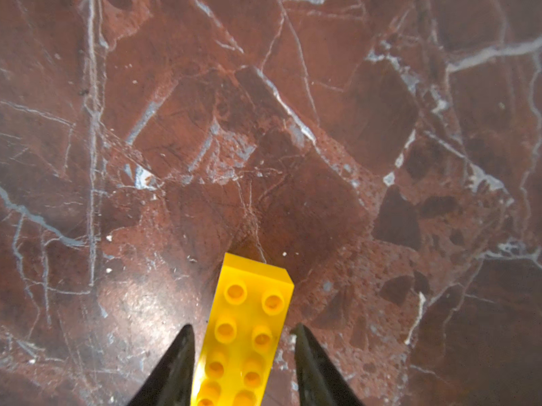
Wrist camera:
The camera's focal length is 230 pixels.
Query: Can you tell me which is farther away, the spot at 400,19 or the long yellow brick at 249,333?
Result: The spot at 400,19 lies farther out.
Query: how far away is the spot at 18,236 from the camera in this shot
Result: Maybe 9.8 centimetres.
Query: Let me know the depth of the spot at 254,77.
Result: The camera is 10.9 centimetres from the spot at 254,77.
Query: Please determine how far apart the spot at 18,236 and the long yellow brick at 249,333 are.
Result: Estimated: 12.1 centimetres.
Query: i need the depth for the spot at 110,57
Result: 9.9 centimetres or so.
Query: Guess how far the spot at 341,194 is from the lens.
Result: About 11.9 centimetres from the camera.
